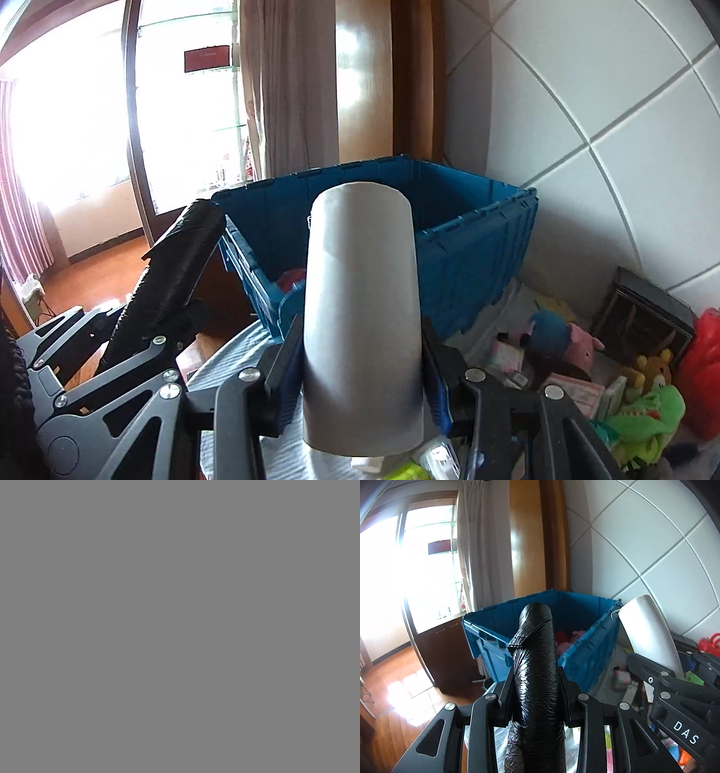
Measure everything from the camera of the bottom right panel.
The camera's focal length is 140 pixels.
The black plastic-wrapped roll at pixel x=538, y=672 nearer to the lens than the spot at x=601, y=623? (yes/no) yes
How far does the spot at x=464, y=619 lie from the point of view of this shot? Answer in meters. 0.436 meters
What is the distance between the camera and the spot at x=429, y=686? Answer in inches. 54.2 inches
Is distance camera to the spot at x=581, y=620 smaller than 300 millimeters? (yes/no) no
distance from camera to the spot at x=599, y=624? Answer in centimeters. 31.5 centimeters
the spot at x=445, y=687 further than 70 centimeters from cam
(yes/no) yes
